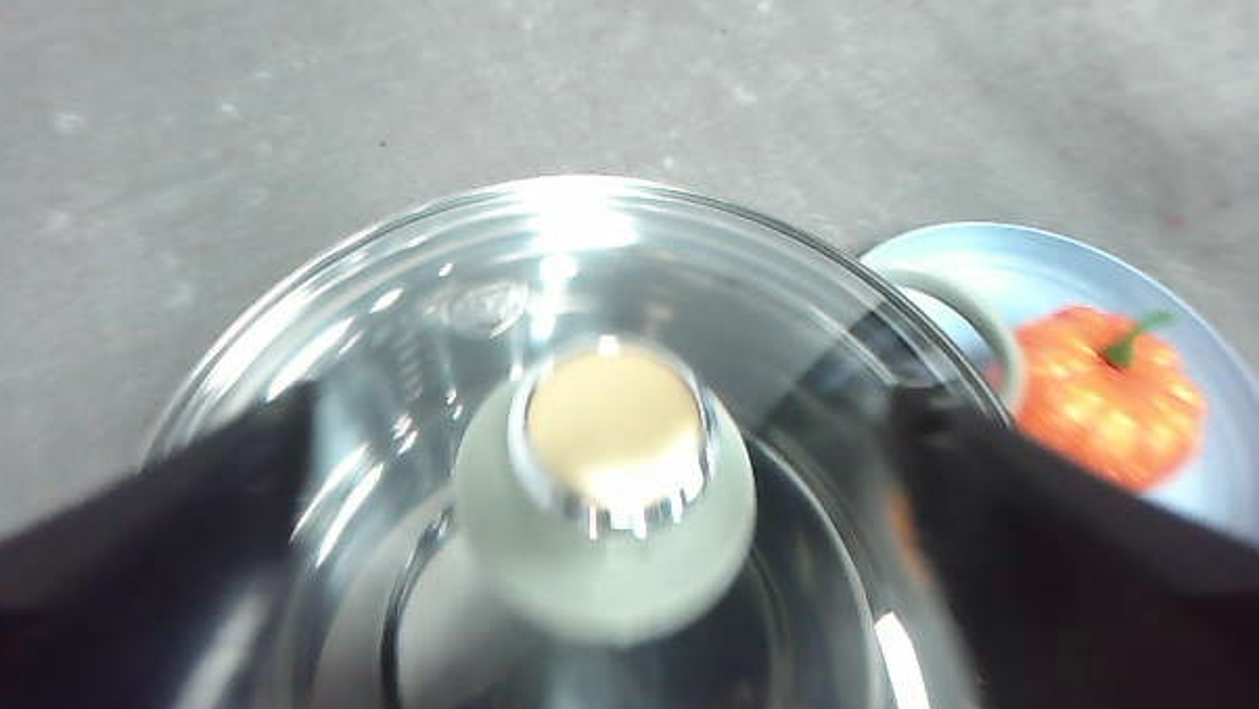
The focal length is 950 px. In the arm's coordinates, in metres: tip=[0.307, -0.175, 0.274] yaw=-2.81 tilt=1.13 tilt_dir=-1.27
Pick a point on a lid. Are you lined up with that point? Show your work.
Lid: at (605, 490)
Spot straight below the gripper: (581, 648)
Offset right in the image: about 0.003 m
Offset up in the image: about 0.021 m
Image right, in the arm's axes = (cos(yaw), sin(yaw)) = (cos(-2.81), sin(-2.81)) = (-0.946, -0.326)
Image up, in the arm's axes = (-sin(yaw), cos(yaw)) = (0.326, -0.946)
Move = offset right * image right + offset up * image up = 0.003 * (-0.946, -0.326) + 0.021 * (0.326, -0.946) = (0.004, -0.021) m
New position = tip + move = (0.307, -0.175) + (0.004, -0.021) = (0.311, -0.196) m
Distance to move = sqrt(0.004^2 + (-0.021)^2) = 0.021 m
Lined up (within 0.02 m)? 0.021 >= 0.02, so no
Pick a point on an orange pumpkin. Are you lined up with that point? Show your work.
Orange pumpkin: at (1113, 402)
Spot straight below the gripper: (581, 648)
Offset right in the image: about 0.208 m
Offset up in the image: about 0.136 m
Image right, in the arm's axes = (cos(yaw), sin(yaw)) = (cos(-2.81), sin(-2.81)) = (-0.946, -0.326)
Image up, in the arm's axes = (-sin(yaw), cos(yaw)) = (0.326, -0.946)
Move = offset right * image right + offset up * image up = 0.208 * (-0.946, -0.326) + 0.136 * (0.326, -0.946) = (-0.152, -0.196) m
New position = tip + move = (0.307, -0.175) + (-0.152, -0.196) = (0.155, -0.371) m
Distance to move = sqrt((-0.152)^2 + (-0.196)^2) = 0.248 m
Lined up (within 0.02 m)? 0.248 >= 0.02, so no
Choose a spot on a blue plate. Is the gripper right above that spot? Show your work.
Blue plate: at (1029, 275)
Spot straight below the gripper: (581, 648)
Offset right in the image: about 0.223 m
Offset up in the image: about 0.235 m
Image right, in the arm's axes = (cos(yaw), sin(yaw)) = (cos(-2.81), sin(-2.81)) = (-0.946, -0.326)
Image up, in the arm's axes = (-sin(yaw), cos(yaw)) = (0.326, -0.946)
Move = offset right * image right + offset up * image up = 0.223 * (-0.946, -0.326) + 0.235 * (0.326, -0.946) = (-0.134, -0.295) m
New position = tip + move = (0.307, -0.175) + (-0.134, -0.295) = (0.173, -0.470) m
Distance to move = sqrt((-0.134)^2 + (-0.295)^2) = 0.324 m
Lined up (within 0.02 m)? 0.324 >= 0.02, so no
